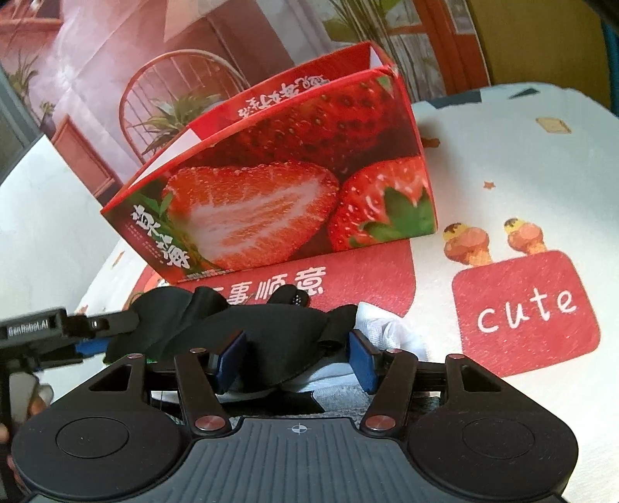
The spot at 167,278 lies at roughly 32.6 cm from the camera.
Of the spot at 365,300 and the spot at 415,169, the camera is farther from the spot at 365,300.
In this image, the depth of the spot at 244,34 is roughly 44.0 cm.
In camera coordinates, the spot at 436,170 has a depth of 25.1 cm.
